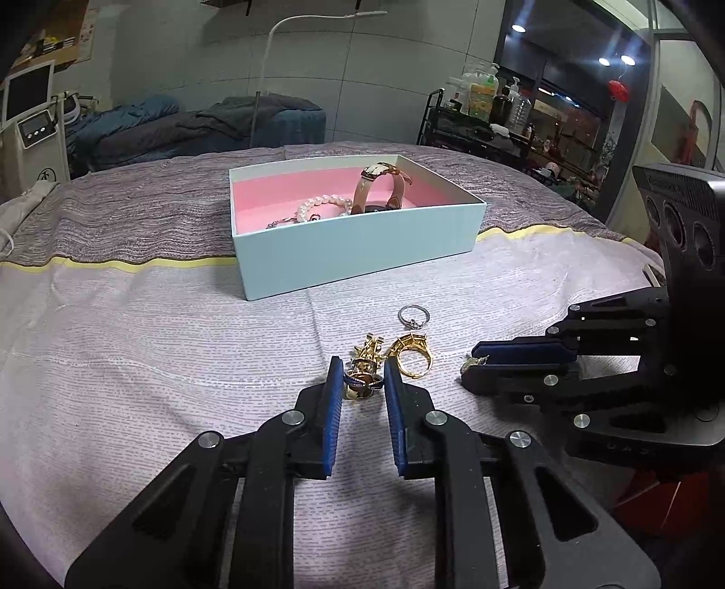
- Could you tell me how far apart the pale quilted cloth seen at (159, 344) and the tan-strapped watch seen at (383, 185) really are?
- 29.3 cm
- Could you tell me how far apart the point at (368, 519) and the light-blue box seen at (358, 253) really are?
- 15.5 cm
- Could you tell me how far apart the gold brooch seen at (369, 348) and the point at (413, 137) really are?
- 145.3 cm
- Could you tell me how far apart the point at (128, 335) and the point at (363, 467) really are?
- 14.8 cm
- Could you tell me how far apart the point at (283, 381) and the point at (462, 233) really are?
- 17.9 cm
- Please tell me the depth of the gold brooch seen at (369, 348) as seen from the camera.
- 14.4 cm
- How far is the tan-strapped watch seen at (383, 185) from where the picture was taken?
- 32.6 cm
